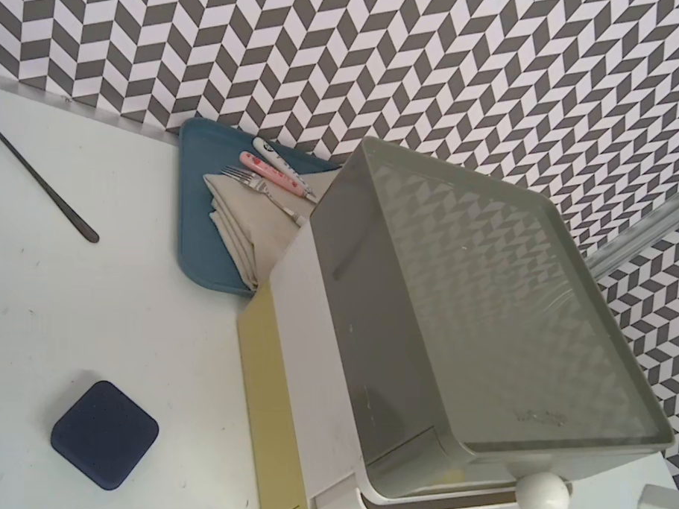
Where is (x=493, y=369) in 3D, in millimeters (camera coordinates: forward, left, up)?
(293, -85, -62)

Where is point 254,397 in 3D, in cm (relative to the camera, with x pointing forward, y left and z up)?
(41.3, 7.2, -11.5)

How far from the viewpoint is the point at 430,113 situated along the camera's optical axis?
0.642 m

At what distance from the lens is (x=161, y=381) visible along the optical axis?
1.285 ft

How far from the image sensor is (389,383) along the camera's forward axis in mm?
282

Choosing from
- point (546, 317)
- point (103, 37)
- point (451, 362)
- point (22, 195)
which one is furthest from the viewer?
point (103, 37)

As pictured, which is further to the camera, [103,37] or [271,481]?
[103,37]

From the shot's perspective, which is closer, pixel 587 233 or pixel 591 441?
pixel 591 441

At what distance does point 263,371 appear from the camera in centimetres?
40.7

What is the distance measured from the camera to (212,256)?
48.0 cm

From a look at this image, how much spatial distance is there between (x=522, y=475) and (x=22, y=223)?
1.347 feet

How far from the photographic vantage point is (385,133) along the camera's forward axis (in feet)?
2.128

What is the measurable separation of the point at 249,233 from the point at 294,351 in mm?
162

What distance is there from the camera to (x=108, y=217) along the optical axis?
0.449 metres

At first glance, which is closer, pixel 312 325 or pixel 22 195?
pixel 312 325

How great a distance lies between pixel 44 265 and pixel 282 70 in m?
0.311

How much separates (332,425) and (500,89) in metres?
0.471

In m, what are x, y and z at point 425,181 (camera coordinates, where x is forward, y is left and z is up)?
(0.358, -0.058, 0.045)

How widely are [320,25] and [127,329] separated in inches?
13.36

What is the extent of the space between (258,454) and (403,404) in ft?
0.574

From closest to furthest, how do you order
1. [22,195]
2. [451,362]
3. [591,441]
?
1. [451,362]
2. [591,441]
3. [22,195]

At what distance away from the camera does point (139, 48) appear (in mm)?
491

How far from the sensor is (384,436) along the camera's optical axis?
0.277m
